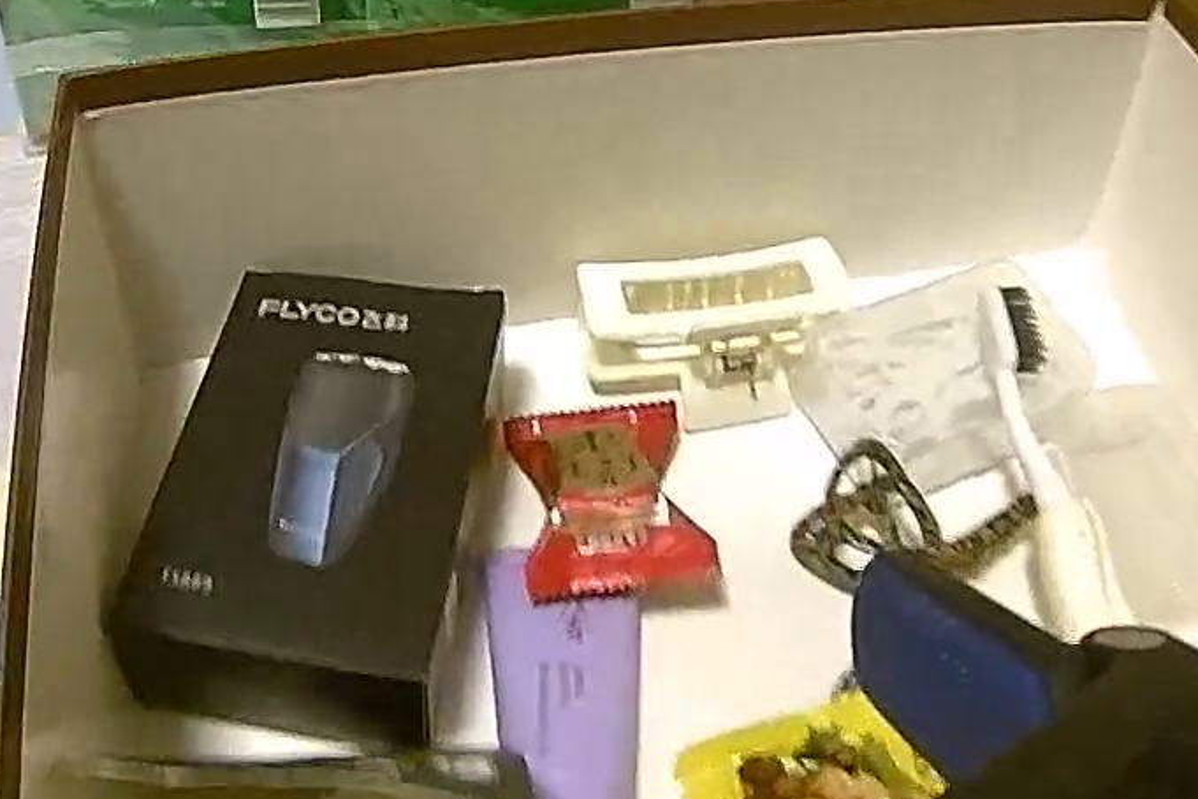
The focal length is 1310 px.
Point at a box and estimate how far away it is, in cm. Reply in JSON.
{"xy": [291, 571], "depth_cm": 31.5}
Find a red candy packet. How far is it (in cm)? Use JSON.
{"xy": [613, 532], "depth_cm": 34.4}
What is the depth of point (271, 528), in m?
0.324
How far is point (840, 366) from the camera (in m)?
0.385
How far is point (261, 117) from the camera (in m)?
0.364
